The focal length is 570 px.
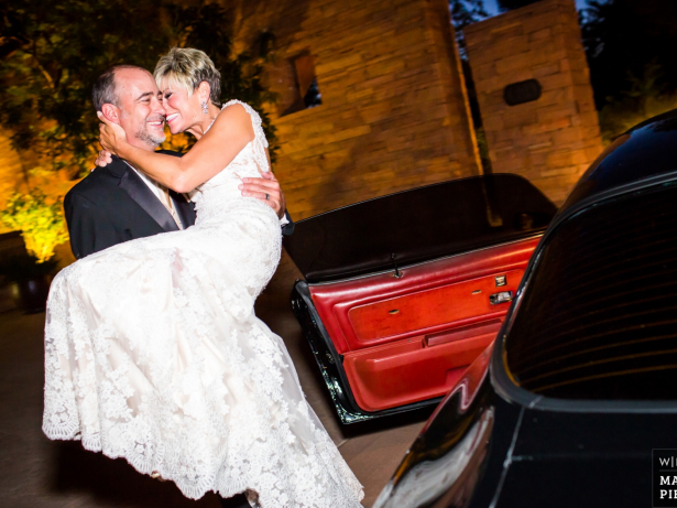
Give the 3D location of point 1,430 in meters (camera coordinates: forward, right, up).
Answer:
(4.50, -2.63, -1.37)

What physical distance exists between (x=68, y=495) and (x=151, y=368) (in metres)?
1.96

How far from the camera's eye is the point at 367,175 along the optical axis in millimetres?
7984

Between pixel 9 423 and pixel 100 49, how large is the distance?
5417 millimetres

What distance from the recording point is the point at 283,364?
2.23 m

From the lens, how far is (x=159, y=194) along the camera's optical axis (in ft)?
8.96

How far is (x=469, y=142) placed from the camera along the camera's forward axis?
751cm

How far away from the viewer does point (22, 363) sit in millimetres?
6435

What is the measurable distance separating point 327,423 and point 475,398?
8.06 ft

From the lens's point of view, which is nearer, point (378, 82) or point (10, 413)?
point (10, 413)

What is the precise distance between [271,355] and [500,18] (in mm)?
5567

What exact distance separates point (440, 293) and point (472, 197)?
0.81 m

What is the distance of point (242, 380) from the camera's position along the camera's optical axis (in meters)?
2.07

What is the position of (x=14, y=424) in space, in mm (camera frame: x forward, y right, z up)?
(4577, -2569, -1355)

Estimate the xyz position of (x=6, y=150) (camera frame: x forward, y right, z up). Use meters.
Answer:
(13.42, -7.73, 2.41)

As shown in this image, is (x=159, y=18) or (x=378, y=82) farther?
(x=159, y=18)

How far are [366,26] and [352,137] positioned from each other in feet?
4.77

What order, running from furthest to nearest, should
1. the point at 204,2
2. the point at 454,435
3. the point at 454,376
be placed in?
the point at 204,2
the point at 454,376
the point at 454,435

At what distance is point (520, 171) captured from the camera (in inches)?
262

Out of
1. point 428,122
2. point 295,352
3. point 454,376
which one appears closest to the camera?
point 454,376

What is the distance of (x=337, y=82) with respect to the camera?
804cm

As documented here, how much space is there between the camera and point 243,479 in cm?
197

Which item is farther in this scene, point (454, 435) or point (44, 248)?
point (44, 248)
